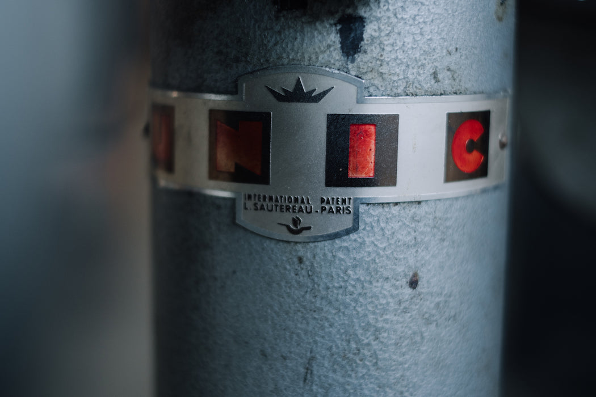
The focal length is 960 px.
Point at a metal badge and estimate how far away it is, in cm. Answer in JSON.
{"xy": [323, 150], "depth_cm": 19.1}
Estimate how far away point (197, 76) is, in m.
0.200
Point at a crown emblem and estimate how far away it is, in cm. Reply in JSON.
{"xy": [298, 94], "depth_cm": 19.0}
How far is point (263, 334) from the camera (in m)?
0.198
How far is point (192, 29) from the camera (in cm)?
20.0
